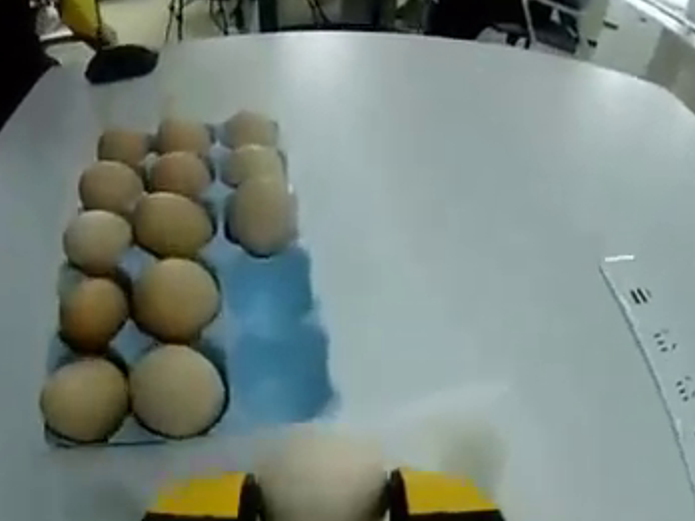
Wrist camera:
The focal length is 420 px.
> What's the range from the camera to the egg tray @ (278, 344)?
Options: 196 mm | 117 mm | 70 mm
196 mm
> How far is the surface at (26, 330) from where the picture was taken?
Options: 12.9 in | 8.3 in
8.3 in
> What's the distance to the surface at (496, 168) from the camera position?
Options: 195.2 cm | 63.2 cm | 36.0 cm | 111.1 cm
36.0 cm
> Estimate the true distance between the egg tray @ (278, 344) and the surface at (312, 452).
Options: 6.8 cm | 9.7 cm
9.7 cm
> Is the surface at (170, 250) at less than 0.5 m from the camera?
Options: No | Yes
Yes
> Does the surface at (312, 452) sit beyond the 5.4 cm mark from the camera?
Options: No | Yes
Yes
